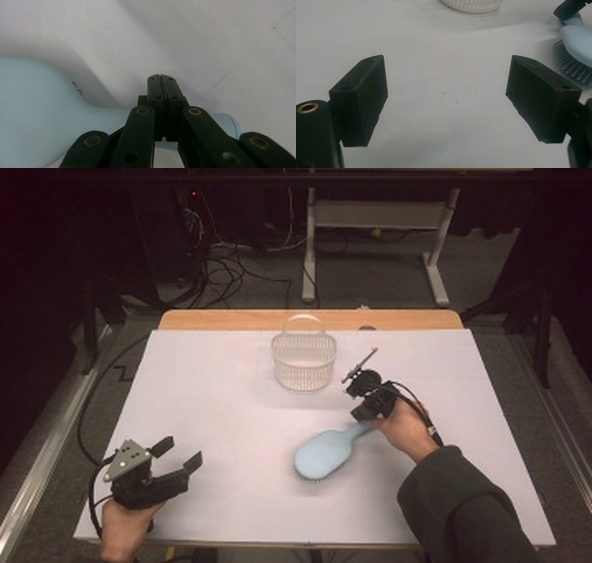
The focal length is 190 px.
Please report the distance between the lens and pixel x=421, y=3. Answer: It's roughly 0.323m from the lens.
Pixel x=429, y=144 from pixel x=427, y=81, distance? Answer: 0.068m or so.
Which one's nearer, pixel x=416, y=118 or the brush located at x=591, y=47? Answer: Pixel x=416, y=118 is closer to the camera.
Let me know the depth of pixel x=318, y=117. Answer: It's 0.065m away.
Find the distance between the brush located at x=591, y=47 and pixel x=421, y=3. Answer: Around 0.259m, point to point.
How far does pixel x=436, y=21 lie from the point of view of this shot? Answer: The depth is 0.286m.
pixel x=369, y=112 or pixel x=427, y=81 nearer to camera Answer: Pixel x=369, y=112 is nearer the lens.
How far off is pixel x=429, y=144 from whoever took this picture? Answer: Pixel x=429, y=144 sits about 0.146m away.
